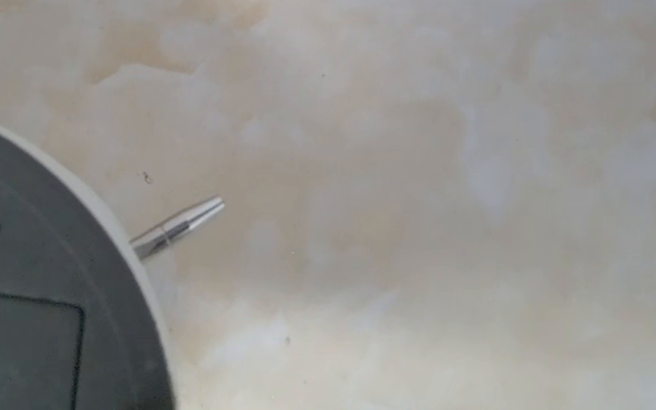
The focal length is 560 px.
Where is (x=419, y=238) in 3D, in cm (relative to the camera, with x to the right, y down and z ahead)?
(2.1, 0.7, 15.2)

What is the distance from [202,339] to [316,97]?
0.064 meters

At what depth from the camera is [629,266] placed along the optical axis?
16.3cm

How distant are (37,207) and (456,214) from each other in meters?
0.103

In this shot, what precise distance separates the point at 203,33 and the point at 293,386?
8.6 cm

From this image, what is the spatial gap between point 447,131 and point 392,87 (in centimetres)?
1.7

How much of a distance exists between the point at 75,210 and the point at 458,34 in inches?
4.04

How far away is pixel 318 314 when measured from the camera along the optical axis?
14.9 cm

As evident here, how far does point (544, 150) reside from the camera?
0.155m

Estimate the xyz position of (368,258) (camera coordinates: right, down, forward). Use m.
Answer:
(0.009, 0.012, 0.150)

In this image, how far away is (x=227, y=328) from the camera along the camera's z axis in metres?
0.145

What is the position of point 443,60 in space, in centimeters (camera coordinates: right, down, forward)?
(2.7, -3.4, 14.6)

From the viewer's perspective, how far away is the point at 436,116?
148 mm

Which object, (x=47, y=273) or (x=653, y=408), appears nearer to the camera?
(x=47, y=273)

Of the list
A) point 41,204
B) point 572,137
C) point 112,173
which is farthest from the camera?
point 572,137

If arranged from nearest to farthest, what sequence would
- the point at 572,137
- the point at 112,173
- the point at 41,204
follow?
the point at 41,204 < the point at 112,173 < the point at 572,137

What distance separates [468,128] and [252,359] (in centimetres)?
7.6

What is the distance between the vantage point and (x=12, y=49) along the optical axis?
0.406 ft

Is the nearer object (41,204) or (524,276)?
(41,204)

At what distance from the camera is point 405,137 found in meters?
0.147

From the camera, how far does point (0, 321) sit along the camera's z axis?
85 mm

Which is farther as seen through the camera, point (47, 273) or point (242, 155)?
point (242, 155)

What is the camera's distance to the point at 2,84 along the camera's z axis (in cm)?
12.4
